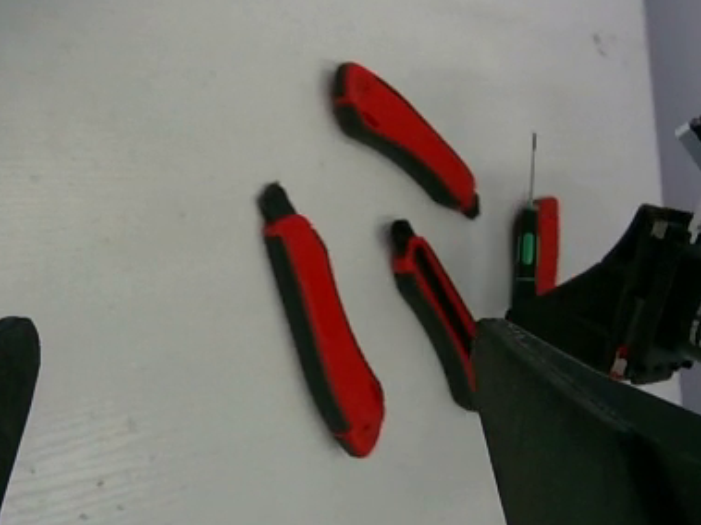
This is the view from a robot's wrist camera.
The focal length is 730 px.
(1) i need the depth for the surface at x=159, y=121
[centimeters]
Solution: The surface at x=159, y=121 sits about 35.0 centimeters away.
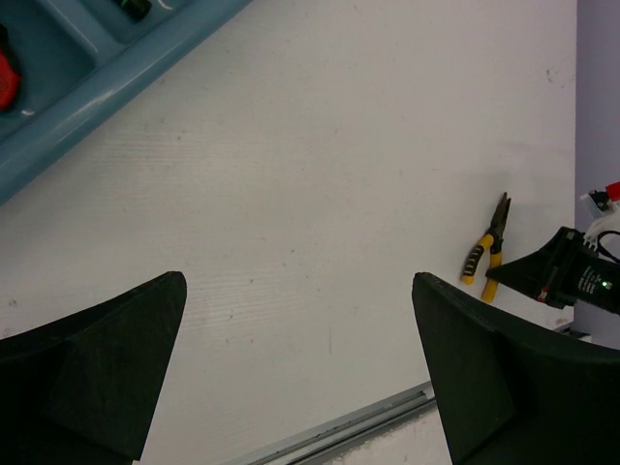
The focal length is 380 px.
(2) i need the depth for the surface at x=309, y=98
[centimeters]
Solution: The surface at x=309, y=98 sits about 37.2 centimeters away.
